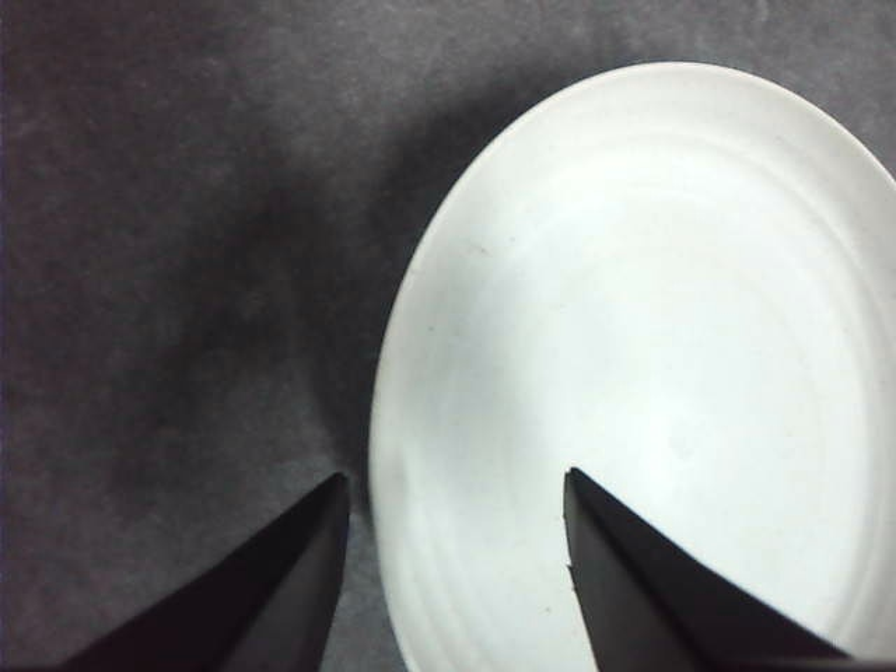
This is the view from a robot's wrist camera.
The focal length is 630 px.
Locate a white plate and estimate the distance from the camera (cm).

column 660, row 363, 19.5 cm

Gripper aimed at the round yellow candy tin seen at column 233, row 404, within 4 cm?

I can't find the round yellow candy tin in this picture.

